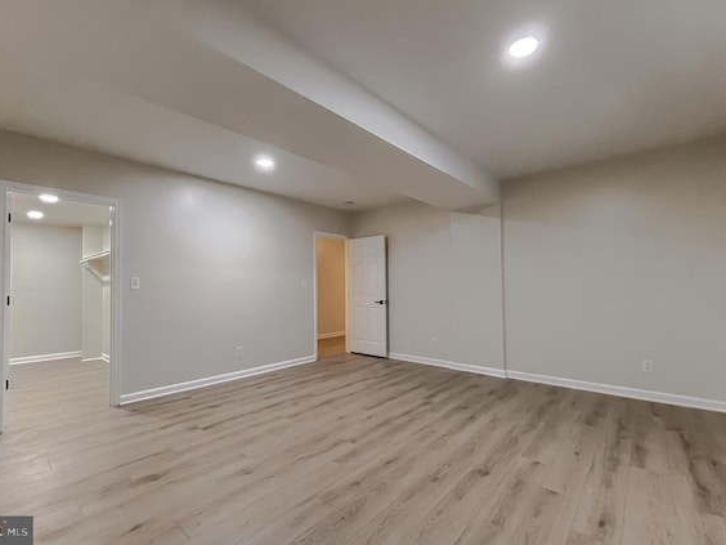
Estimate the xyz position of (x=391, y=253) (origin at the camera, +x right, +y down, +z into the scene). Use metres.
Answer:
(0.50, -0.34, 6.03)

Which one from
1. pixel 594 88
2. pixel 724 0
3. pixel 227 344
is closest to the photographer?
pixel 724 0

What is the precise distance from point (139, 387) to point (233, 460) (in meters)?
1.96

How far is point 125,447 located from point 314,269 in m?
3.59

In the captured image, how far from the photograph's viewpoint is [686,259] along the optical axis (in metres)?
3.57

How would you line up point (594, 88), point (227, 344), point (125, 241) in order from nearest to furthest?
1. point (594, 88)
2. point (125, 241)
3. point (227, 344)

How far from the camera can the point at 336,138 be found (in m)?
2.64

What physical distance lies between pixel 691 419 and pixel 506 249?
2464 mm

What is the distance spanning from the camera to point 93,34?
1.55 meters

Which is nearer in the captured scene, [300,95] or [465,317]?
[300,95]

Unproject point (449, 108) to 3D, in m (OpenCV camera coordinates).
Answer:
(0.70, -1.33, 2.82)

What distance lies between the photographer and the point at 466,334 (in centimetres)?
502

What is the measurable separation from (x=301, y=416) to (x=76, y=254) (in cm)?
606

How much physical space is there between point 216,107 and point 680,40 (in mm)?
2806

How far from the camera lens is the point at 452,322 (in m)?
5.20

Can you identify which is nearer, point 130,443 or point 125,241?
point 130,443

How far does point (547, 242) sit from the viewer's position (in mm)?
4381

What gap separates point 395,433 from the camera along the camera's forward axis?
9.52 ft

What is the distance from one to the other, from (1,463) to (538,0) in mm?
4417

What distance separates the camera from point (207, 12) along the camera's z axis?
163cm

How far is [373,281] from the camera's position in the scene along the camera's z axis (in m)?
6.18

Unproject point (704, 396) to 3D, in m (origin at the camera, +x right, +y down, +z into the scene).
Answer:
(3.38, 1.22, 3.48)

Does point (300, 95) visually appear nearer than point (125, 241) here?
Yes
